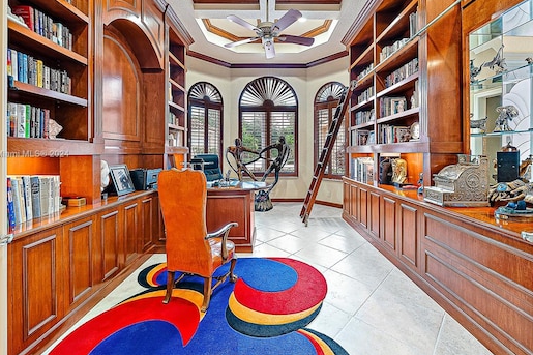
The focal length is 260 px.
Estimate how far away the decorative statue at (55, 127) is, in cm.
221.7
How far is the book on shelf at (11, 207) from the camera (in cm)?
169.3
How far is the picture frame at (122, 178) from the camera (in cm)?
304.1
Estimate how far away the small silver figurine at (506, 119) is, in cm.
234.0
